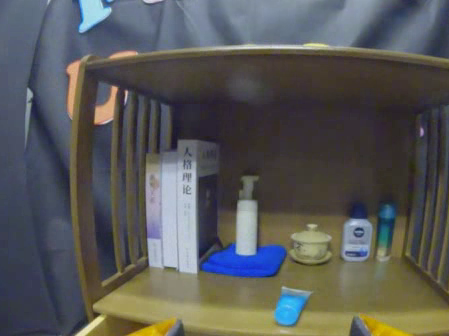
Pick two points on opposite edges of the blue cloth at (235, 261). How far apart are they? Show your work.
Real size ≈ 14.9 cm
Endpoints: (206, 261), (283, 261)
Apparent size = 283 − 206 = 77 px
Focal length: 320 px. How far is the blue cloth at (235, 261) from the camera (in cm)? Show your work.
Depth = focal length × real size / apparent size = 320 × 14.9 / 77 = 61.9 cm
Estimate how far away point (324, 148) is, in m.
0.671
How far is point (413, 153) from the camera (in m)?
0.639
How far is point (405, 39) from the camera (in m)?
0.940
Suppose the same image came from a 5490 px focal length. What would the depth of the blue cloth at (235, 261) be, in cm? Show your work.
Depth = focal length × real size / apparent size = 5490 × 14.9 / 77 = 1062.4 cm
